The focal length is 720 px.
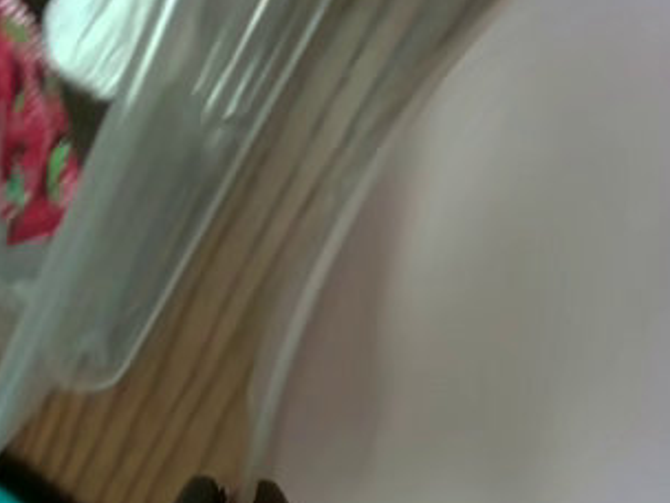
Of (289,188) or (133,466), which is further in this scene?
(133,466)

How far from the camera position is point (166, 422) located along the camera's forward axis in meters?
0.268

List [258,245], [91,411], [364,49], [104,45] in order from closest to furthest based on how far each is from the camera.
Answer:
1. [104,45]
2. [364,49]
3. [258,245]
4. [91,411]

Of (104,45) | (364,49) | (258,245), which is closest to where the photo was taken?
(104,45)

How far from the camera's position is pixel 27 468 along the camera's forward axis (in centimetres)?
29.3

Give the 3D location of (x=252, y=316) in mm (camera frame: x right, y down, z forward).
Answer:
(-29, 22, 243)

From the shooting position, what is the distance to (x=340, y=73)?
8.22 inches

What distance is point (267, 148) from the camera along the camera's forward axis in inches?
8.70

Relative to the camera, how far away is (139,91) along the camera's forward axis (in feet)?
0.614

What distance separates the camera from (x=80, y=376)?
0.867ft

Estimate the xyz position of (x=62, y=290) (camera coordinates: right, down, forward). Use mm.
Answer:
(-96, 14, 243)

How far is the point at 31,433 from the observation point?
11.25 inches

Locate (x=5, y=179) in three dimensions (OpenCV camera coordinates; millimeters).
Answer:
(-93, -20, 191)

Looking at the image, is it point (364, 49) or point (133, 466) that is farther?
point (133, 466)

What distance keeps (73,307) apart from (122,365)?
2.8 centimetres

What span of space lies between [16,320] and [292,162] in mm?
127

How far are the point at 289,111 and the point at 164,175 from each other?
44 mm

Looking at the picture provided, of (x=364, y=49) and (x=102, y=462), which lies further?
(x=102, y=462)

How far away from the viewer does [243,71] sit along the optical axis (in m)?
0.208

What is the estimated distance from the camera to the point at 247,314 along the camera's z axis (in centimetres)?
24.3

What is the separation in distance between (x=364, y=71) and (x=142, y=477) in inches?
7.18

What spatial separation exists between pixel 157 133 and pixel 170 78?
0.061 feet
